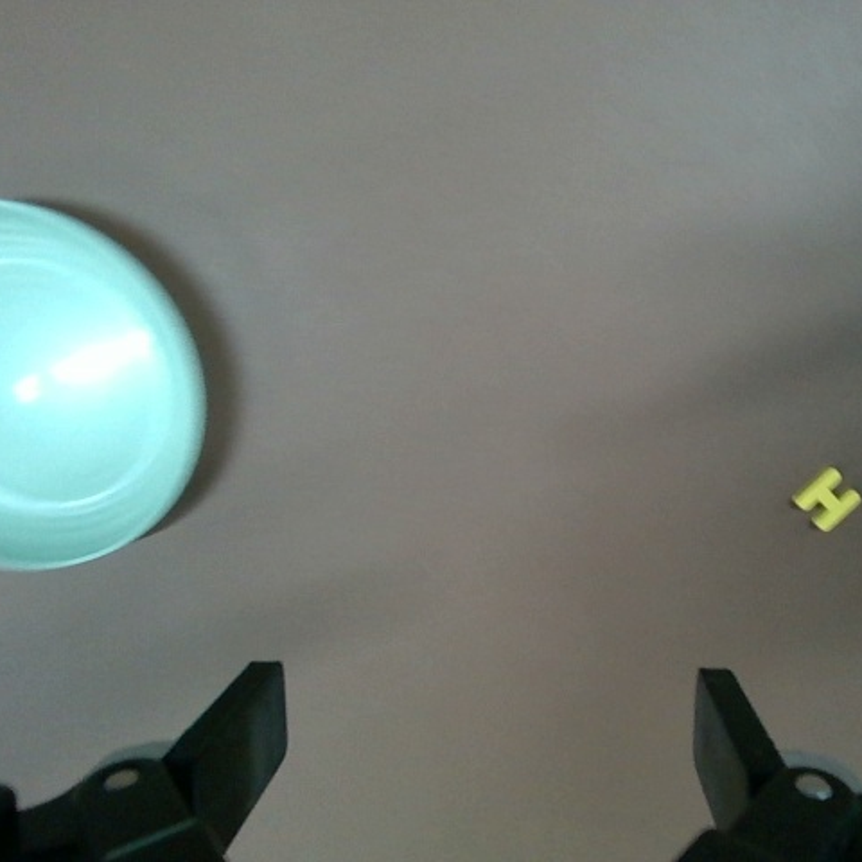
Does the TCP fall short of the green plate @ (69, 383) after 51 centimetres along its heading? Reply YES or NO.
NO

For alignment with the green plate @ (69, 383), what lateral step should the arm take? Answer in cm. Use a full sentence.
The side-to-side move that centers the gripper on the green plate @ (69, 383) is 25.1 centimetres to the left.

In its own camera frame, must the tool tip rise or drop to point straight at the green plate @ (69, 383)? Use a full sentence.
To point straight at the green plate @ (69, 383), the robot's hand shifts in its camera picture up.

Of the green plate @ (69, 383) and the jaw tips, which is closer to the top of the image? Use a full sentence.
The green plate @ (69, 383) is nearer the top of the image than the jaw tips.

